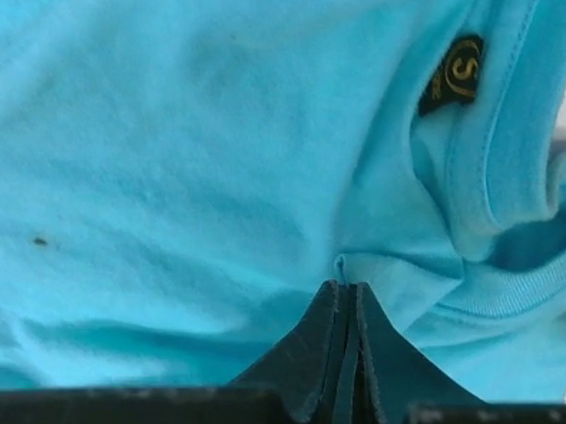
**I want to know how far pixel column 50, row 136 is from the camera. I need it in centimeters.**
14.9

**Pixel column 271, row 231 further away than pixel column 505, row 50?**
Yes

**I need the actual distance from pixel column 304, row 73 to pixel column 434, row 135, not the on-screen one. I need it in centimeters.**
3.7

